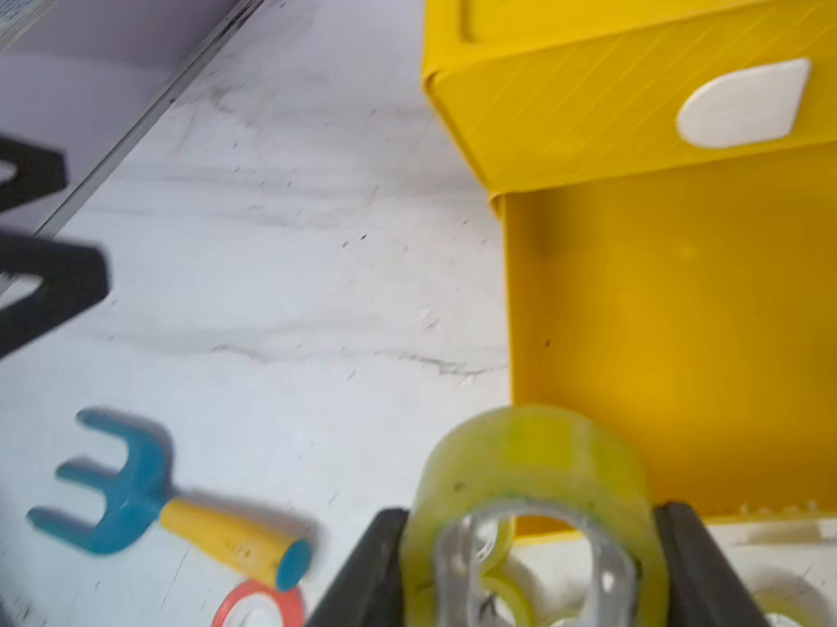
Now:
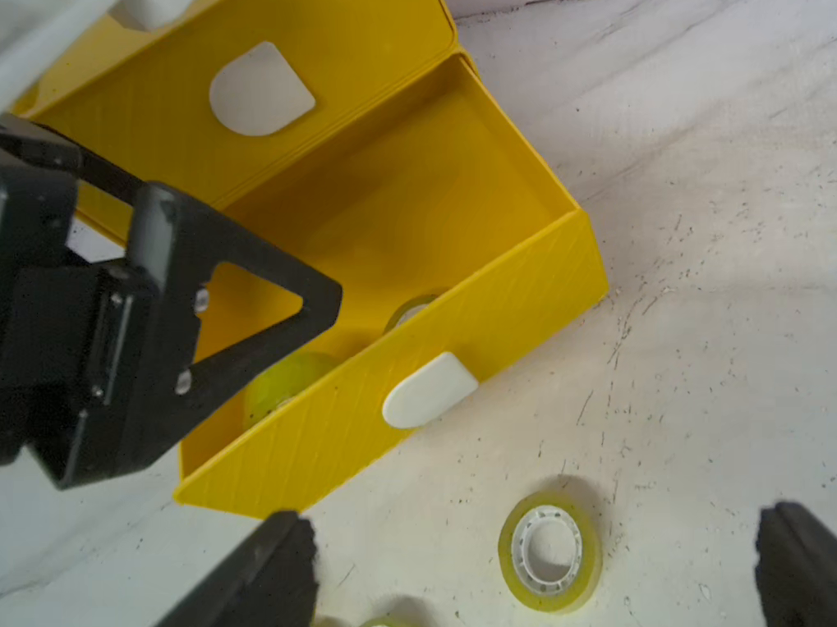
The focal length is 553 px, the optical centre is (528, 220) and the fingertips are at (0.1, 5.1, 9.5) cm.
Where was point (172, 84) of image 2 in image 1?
[656, 65]
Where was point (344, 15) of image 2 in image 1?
out of view
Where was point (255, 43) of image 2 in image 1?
[792, 56]
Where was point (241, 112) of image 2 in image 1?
[707, 120]
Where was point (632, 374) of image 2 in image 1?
out of view
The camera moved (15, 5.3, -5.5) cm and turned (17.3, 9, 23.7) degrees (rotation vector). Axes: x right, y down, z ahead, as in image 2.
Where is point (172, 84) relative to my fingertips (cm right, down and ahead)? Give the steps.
Same point in image 1: (656, 65)
Lens distortion: small
Without the rotation = (656, 65) rotated by (-17.3, -9, -23.7) degrees = (530, 214)
Shift in x = 530 - 172 = 358 px
Pixels from centre = 530 - 528 = 2 px
Depth = (focal length · move right - pixels from centre · move ahead) / shift = (553 · 15 - 2 · (-5.5)) / 358 = (8295 - (-11)) / 358 = 8306 / 358 = 23.2 cm
Right of the camera ≈ -15.0 cm
Down from the camera ≈ -5.3 cm
From the fingertips = (right, down, depth) - fingertips = (-15.0, -5.3, 23.2) - (0.1, 5.1, 9.5) = (-15.1, -10.4, 13.7) cm
Between the fingers? no
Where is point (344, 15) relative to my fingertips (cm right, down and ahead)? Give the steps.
Same point in image 1: out of view, so can't triangulate
Depth by eye ≈ 24.7 cm
Right of the camera ≈ -8.2 cm
Down from the camera ≈ -8.6 cm
From the fingertips = (right, down, depth) - fingertips = (-8.2, -8.6, 24.7) - (0.1, 5.1, 9.5) = (-8.3, -13.7, 15.2) cm
Between the fingers? no
